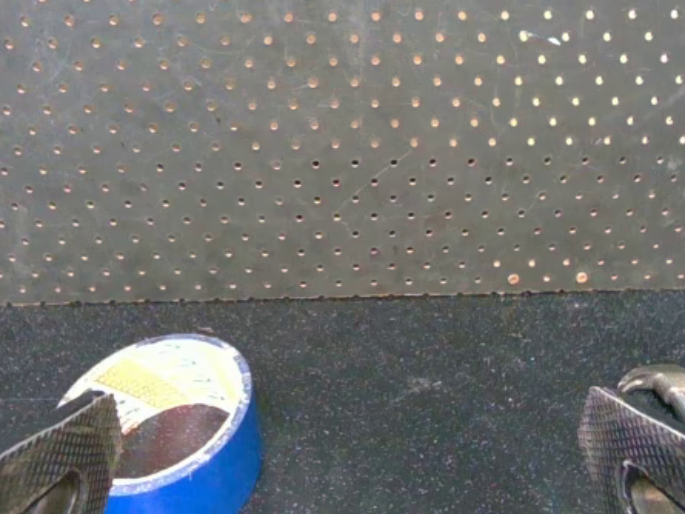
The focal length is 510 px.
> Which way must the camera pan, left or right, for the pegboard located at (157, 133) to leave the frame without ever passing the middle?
right
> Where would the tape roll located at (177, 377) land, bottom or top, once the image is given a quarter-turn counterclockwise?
bottom
